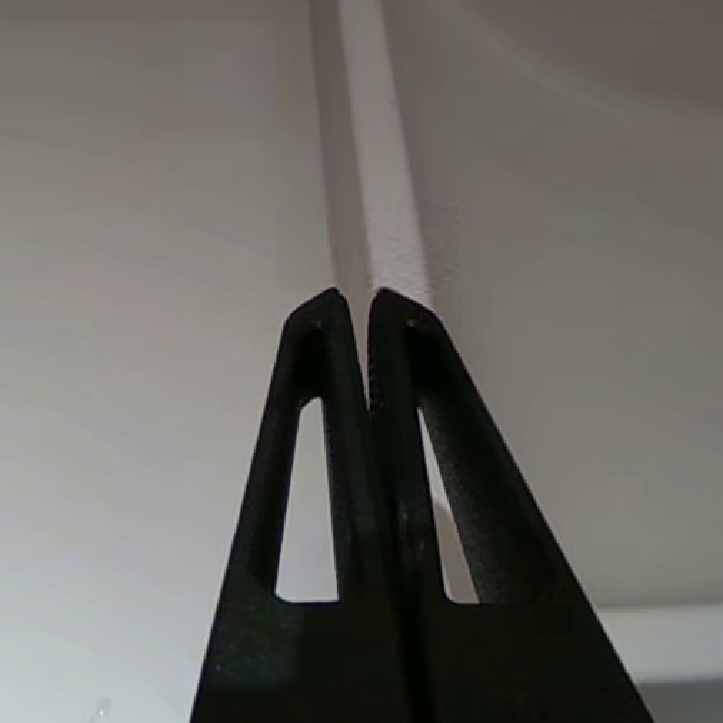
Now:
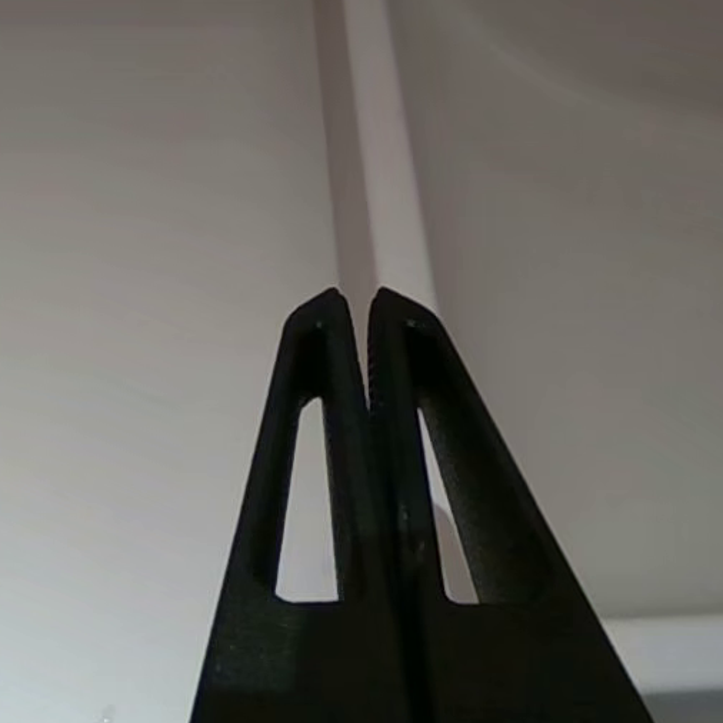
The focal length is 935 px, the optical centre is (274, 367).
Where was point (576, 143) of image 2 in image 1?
[572, 137]
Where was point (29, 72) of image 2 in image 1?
[23, 67]
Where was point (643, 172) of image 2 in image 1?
[639, 166]
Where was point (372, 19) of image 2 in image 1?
[366, 13]
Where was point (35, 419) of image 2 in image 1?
[29, 414]
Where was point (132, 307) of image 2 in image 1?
[127, 303]
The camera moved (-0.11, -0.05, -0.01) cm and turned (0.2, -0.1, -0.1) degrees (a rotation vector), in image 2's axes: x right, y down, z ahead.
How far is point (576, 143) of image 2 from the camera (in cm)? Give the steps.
In image 1: (572, 137)
Lens distortion: small
Corrected for the turn = (572, 137) rotated by (-0.2, 0.1, 0.1) degrees = (574, 141)
Parallax in x = 574 - 576 = -2 px, too small to triangulate
Estimated depth: about 45.0 cm
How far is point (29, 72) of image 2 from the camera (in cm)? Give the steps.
In image 1: (23, 67)
Lens distortion: small
Corrected for the turn = (23, 67) rotated by (-0.2, 0.1, 0.1) degrees = (26, 70)
Parallax in x = 26 - 29 = -3 px, too small to triangulate
Estimated depth: about 43.5 cm
